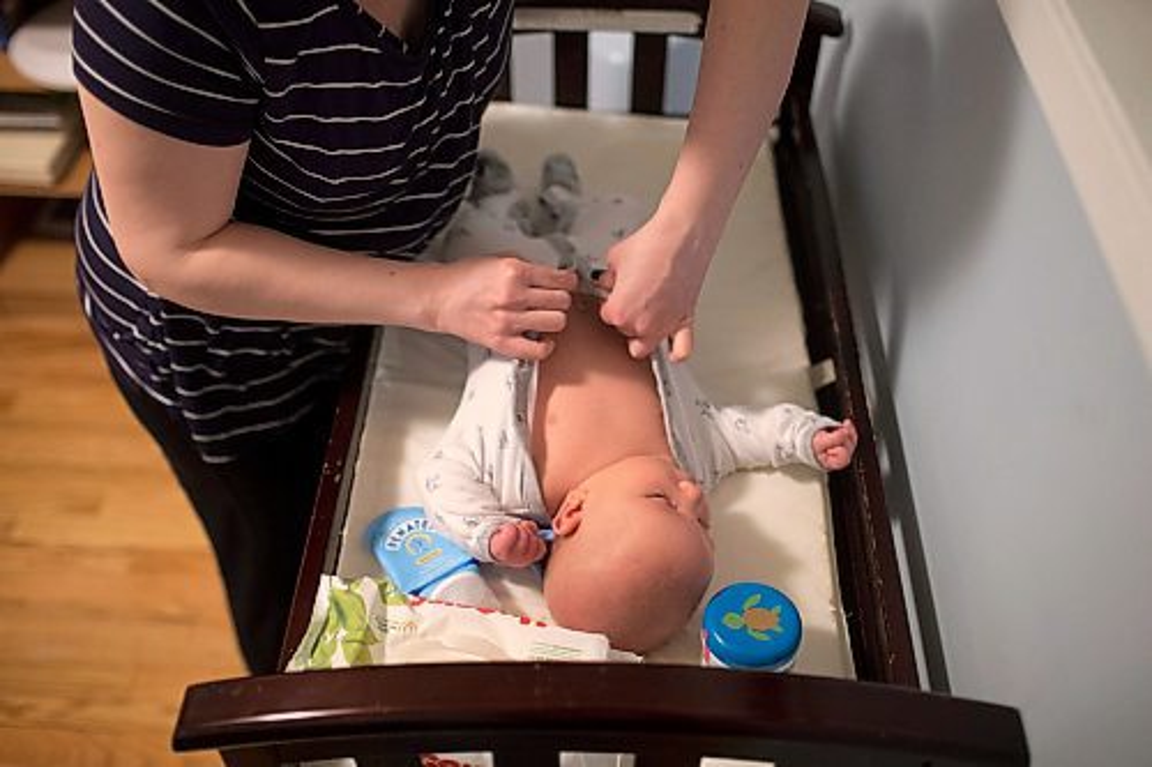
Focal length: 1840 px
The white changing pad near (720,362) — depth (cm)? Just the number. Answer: 168.1
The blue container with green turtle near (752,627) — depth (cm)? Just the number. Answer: 136.6
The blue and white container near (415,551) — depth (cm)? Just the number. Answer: 147.6
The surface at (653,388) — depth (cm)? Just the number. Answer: 155.9
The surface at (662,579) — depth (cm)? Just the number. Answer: 139.7
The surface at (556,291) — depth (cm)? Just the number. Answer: 145.5
